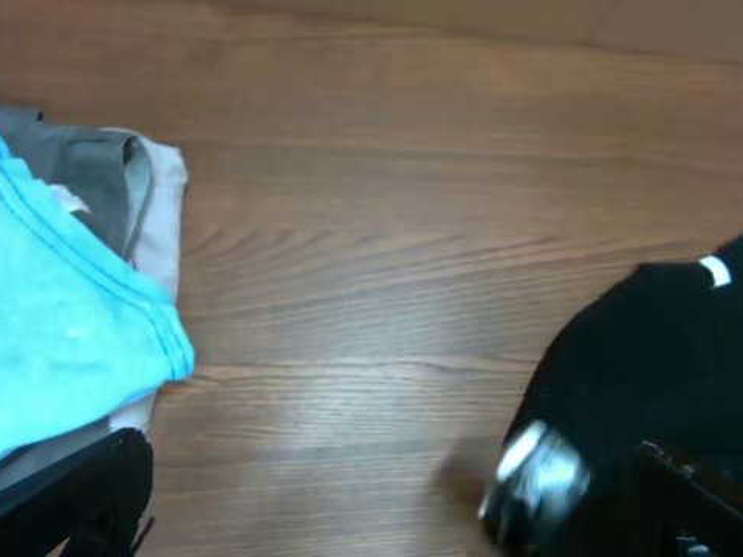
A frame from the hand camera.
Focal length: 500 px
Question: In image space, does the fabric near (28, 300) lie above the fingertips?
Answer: yes

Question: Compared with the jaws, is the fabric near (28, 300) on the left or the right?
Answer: left

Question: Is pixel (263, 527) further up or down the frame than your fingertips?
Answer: down

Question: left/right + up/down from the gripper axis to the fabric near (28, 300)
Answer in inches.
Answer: left by 7.8in and down by 2.3in

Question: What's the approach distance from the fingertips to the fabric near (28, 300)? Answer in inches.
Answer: about 6.6in

